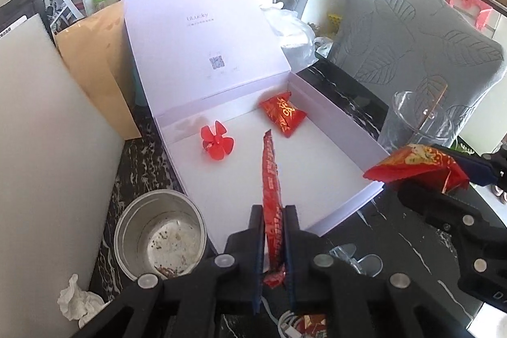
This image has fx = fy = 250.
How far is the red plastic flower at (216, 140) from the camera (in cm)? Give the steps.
Actual size ~ 4.8 cm
Edge pixels: (205, 126), (226, 154)
Size in pixels = sqrt((226 - 205)**2 + (154 - 126)**2) = 35 px
Depth = focal length * actual size / size in pixels = 250 * 4.8 / 35 = 34.3 cm
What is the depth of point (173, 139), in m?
0.338
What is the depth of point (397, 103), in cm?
27.0
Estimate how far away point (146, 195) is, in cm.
22.6
